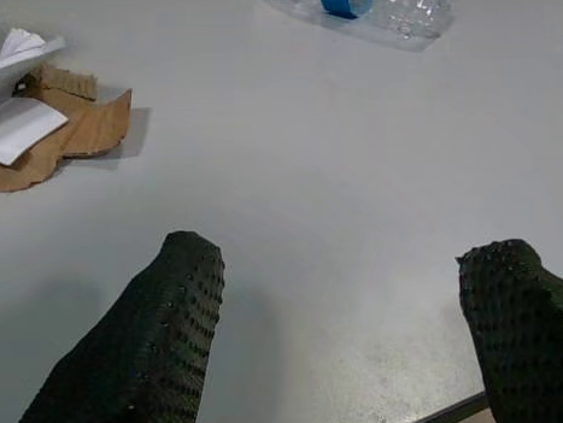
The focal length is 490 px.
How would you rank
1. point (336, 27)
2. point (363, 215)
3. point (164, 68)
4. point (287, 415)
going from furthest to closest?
point (336, 27)
point (164, 68)
point (363, 215)
point (287, 415)

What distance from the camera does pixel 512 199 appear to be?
0.700ft

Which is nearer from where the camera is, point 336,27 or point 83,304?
point 83,304

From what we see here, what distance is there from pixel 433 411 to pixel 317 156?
0.415ft

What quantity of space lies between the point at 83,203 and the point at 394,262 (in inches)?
4.93

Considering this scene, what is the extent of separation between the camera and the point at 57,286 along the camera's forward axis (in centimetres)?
17.0

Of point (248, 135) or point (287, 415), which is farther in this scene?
point (248, 135)

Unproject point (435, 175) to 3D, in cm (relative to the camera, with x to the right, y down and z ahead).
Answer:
(7.1, -1.7, 22.5)

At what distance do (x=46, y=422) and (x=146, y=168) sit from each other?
0.17 meters

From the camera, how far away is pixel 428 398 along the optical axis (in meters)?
0.14

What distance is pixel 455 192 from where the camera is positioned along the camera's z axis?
0.22 meters

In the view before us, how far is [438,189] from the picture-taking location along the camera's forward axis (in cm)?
21.7

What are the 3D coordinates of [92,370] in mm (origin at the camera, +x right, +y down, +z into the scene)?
(-24, 20, 62)

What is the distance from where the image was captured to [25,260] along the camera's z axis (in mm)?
178

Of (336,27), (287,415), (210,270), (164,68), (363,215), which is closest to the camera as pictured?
(210,270)

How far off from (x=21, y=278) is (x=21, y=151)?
7.4 cm

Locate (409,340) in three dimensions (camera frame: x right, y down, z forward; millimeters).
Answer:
(42, 42, 159)

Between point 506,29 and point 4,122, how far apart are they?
334 mm

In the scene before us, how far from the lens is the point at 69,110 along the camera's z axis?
248 millimetres

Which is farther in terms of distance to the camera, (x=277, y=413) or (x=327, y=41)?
(x=327, y=41)

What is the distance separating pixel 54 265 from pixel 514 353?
154 millimetres

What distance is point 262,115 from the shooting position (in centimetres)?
25.6

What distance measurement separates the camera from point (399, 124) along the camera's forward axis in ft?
0.84
